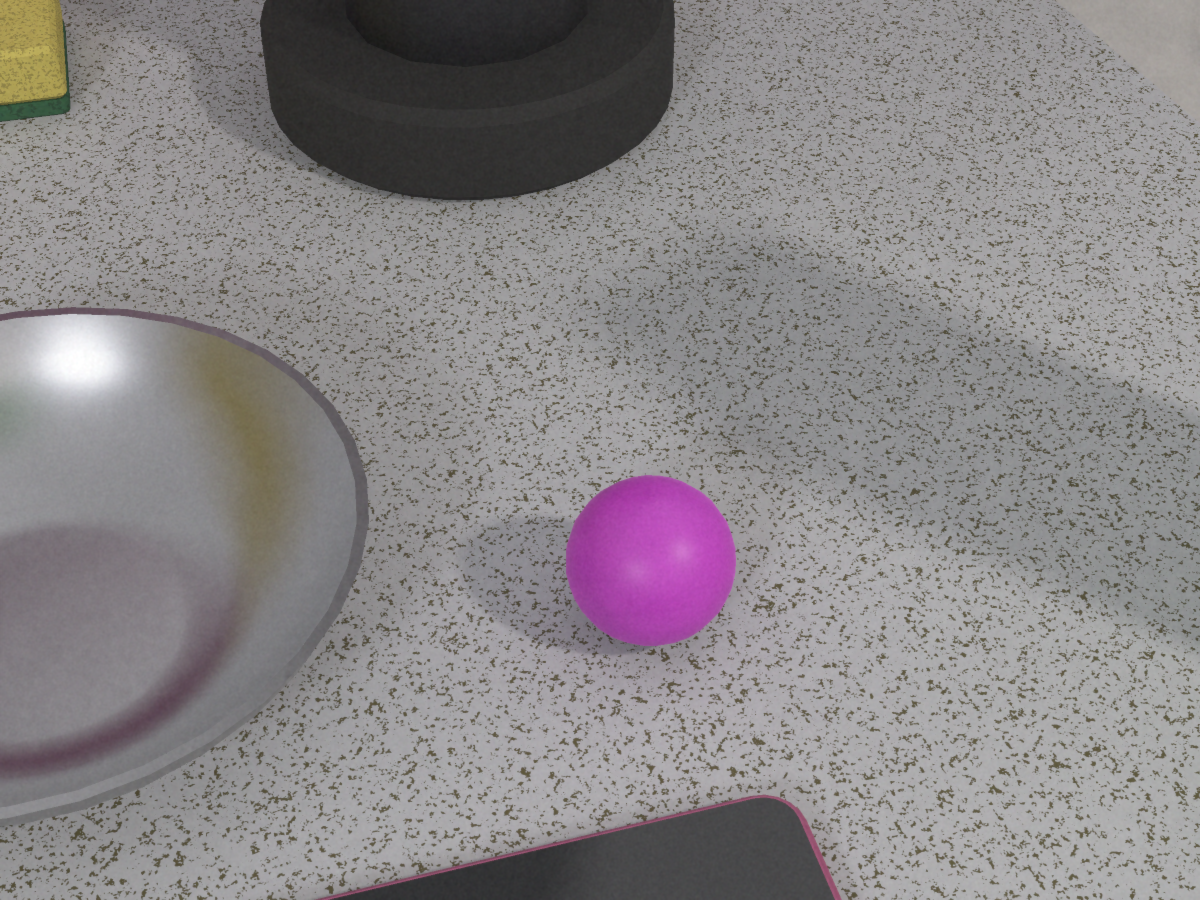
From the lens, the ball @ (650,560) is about 0.45 m away.
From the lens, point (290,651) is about 0.45 m away.
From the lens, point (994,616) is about 0.49 m away.
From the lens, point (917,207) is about 0.62 m away.
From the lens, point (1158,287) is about 0.59 m away.
